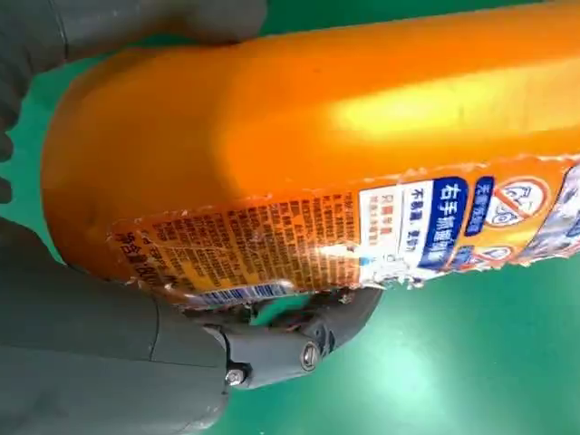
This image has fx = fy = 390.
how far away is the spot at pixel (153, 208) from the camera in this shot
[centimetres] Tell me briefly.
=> Roughly 10.9 centimeters from the viewpoint.
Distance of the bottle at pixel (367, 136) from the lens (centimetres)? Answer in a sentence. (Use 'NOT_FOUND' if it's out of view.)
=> It's roughly 10.4 centimeters from the lens.
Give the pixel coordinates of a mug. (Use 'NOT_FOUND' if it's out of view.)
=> NOT_FOUND
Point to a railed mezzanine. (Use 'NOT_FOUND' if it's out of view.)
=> NOT_FOUND
